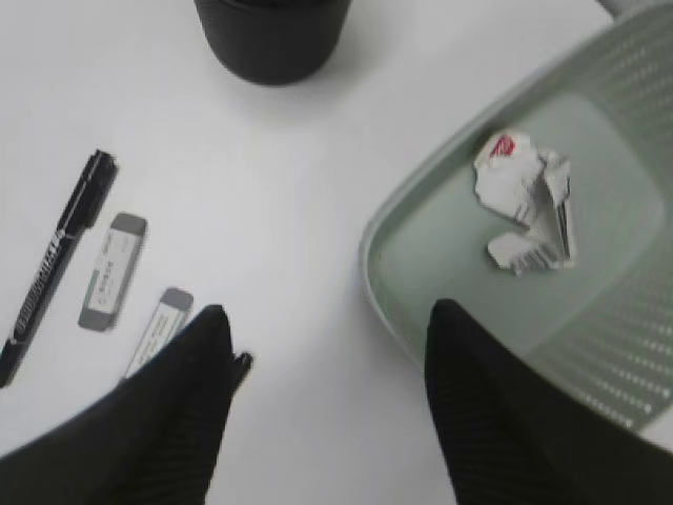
### How far ahead of your fingertips is the waste paper at <525, 203>, counting only the way the gripper faces?
A. 9.9 centimeters B. 18.0 centimeters C. 5.5 centimeters
B

### how far sideways is the waste paper at <525, 203> from the tool tip
A. right by 11.5 centimeters B. left by 11.5 centimeters
A

